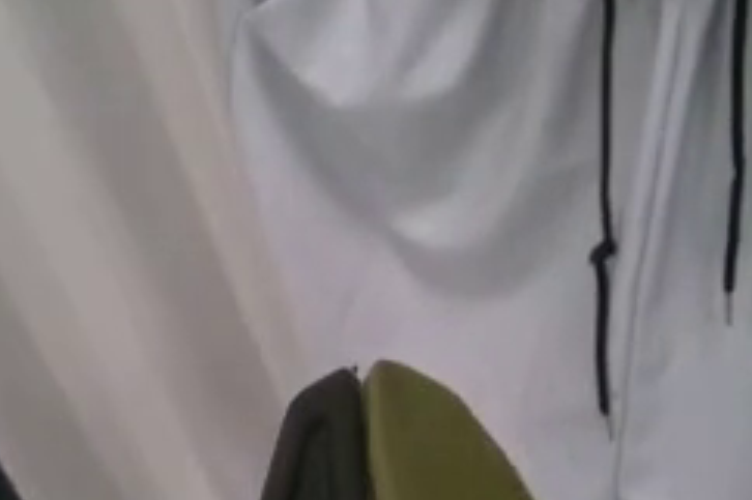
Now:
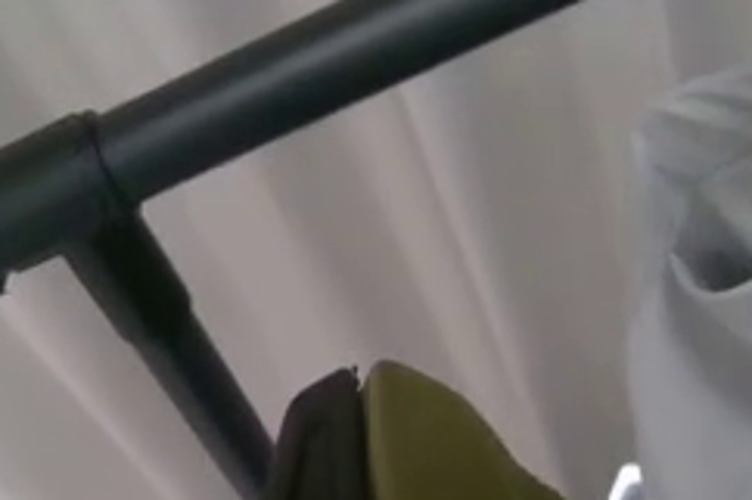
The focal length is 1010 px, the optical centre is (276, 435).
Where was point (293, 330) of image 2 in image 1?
[72, 228]
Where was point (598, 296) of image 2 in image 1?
hidden
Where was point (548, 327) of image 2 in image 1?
hidden
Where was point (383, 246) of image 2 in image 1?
[166, 153]
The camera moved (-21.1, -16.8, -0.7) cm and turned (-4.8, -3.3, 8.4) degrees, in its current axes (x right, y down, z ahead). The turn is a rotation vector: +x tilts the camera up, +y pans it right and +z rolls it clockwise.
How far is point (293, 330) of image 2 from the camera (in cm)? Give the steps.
In image 1: (72, 228)
Lens distortion: small
Corrected for the turn = (72, 228) rotated by (4.8, 3.3, -8.4) degrees = (94, 170)
Disparity in x = 94 − 293 = -199 px
Pixels from centre = 94 − 276 = -182 px
Depth = (focal length × move right − pixels from centre × move ahead) ÷ disparity = (1010 × (-21.1) − (-182) × (-0.7)) ÷ (-199) = (-21311 − 127.4) ÷ (-199) = -21438.4 ÷ (-199) = 107.7 cm
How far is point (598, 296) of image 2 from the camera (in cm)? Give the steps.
In image 1: hidden, so can't triangulate
Depth by eye ≈ 112.3 cm
